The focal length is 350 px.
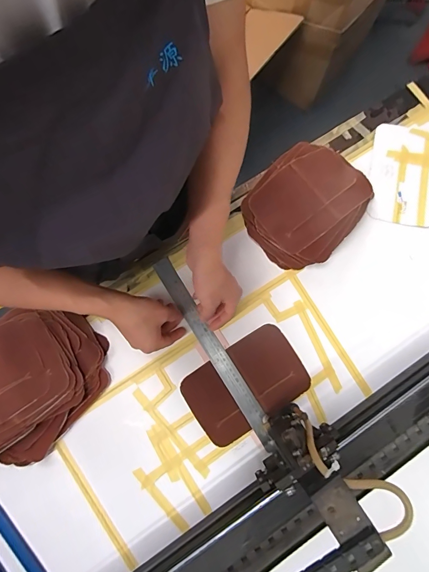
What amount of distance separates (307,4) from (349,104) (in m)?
0.549

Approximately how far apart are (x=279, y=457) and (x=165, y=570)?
0.588ft

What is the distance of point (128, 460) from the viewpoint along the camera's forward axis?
558mm

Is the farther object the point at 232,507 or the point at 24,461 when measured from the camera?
the point at 24,461

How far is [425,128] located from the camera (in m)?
0.671

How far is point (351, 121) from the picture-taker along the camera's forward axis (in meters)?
0.677

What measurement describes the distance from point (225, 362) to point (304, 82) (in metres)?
1.180

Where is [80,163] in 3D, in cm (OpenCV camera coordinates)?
(-11.1, -10.2, 29.0)

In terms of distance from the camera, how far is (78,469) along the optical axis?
55.0cm

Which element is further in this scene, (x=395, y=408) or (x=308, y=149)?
(x=308, y=149)

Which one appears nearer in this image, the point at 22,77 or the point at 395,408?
the point at 22,77

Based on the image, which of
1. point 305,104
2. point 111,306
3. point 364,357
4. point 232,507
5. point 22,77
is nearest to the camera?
point 22,77

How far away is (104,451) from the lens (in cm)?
55.7

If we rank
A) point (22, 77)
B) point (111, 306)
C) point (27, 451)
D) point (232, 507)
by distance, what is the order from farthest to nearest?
point (27, 451), point (111, 306), point (232, 507), point (22, 77)

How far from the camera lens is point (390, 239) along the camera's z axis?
0.638m

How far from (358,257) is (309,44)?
95.5 centimetres

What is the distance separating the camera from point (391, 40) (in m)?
1.453

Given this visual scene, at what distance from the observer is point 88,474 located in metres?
0.548

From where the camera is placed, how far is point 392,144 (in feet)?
2.186

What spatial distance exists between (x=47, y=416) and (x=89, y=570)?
0.837ft

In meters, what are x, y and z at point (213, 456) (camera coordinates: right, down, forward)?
(-0.001, 0.276, 0.566)

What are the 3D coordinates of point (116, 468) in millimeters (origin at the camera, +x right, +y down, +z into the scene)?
(-154, 288, 553)

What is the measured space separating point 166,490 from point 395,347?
0.450m
